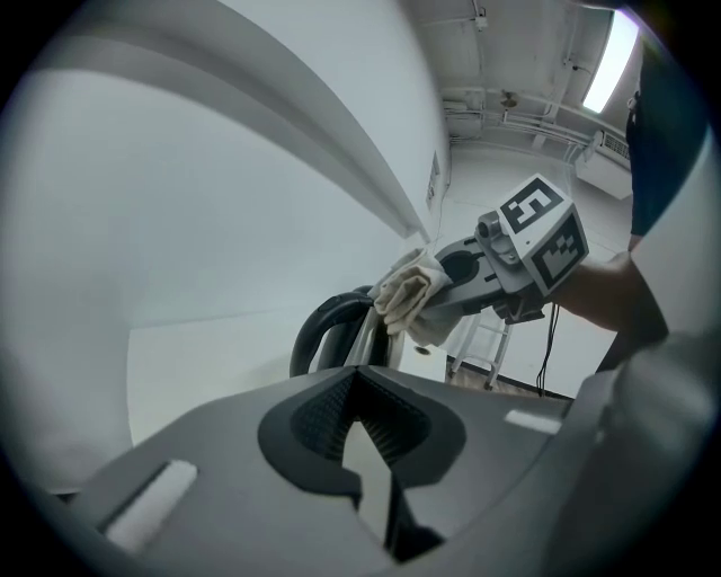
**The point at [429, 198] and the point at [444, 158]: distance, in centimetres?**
Just about 68.0 centimetres.

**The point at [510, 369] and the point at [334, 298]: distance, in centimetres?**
Just about 258.6 centimetres.

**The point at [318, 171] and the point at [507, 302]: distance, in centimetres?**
Just about 67.5 centimetres.

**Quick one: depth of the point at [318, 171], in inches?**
21.6 inches.

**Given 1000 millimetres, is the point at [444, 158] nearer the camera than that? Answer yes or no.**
no

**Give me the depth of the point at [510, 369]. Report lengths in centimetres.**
It's roughly 159.9 centimetres from the lens.

